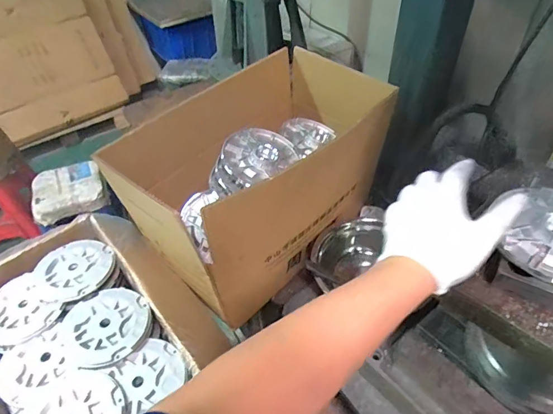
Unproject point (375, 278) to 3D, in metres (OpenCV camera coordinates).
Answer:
(0.088, 0.064, 0.348)

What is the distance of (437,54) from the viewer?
0.76 meters

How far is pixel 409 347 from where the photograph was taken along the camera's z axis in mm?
610

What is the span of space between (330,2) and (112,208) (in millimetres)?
1219

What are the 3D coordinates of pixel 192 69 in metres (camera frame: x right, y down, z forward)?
(-0.480, -0.792, 2.242)

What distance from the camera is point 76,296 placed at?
2.189ft

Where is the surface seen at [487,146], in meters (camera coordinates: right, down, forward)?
(0.543, -0.156, 1.001)

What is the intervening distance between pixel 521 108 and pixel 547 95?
7.0 cm

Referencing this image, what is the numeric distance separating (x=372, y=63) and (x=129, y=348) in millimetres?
1366

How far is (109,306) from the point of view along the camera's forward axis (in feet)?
2.15

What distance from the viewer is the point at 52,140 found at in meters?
2.12

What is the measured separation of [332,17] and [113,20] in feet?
4.56

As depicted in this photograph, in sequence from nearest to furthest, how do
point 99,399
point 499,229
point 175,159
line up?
1. point 499,229
2. point 99,399
3. point 175,159

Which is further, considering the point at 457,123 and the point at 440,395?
the point at 457,123

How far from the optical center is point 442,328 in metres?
0.65

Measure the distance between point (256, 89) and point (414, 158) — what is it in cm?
38.2

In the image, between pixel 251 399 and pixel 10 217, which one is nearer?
pixel 251 399

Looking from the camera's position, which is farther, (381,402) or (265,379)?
(381,402)

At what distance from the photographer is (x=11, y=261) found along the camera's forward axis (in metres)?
0.72

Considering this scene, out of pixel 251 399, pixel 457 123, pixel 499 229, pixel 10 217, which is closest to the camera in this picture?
pixel 251 399

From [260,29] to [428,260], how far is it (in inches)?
27.35

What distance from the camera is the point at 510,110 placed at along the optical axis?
1.19 metres

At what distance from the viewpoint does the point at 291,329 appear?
13.43 inches
